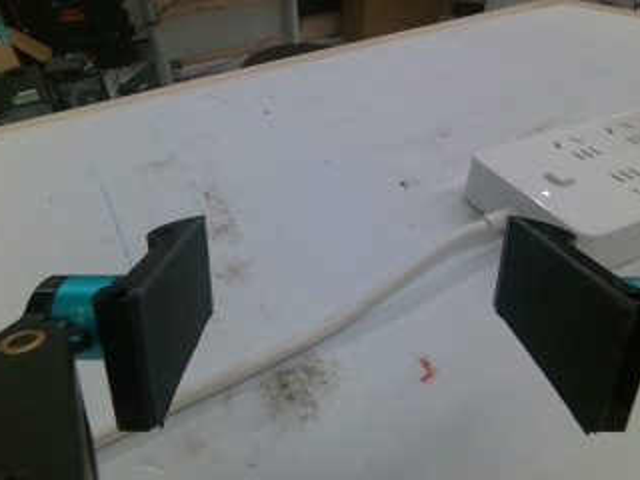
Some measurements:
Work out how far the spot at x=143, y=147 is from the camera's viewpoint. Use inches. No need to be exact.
Its depth is about 13 inches.
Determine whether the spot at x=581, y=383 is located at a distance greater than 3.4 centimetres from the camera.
Yes
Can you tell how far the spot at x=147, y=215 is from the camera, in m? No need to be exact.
About 0.27 metres from the camera.
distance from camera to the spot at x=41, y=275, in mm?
The spot at x=41, y=275 sits about 229 millimetres away.
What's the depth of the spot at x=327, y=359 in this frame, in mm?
I'd say 184 millimetres.
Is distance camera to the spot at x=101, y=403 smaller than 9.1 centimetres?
No
